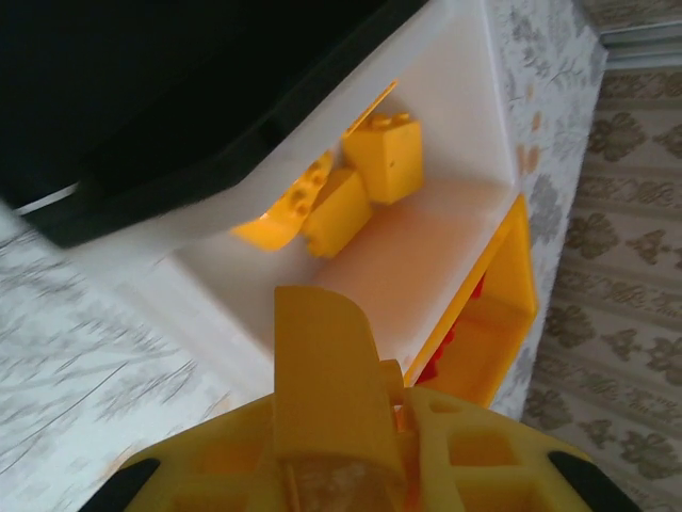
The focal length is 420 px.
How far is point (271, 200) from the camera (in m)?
0.11
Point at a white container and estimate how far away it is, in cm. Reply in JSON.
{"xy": [406, 266], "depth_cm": 21.7}
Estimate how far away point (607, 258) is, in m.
0.59
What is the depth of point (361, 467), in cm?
6.7
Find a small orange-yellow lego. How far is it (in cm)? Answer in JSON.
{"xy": [342, 440], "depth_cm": 6.6}
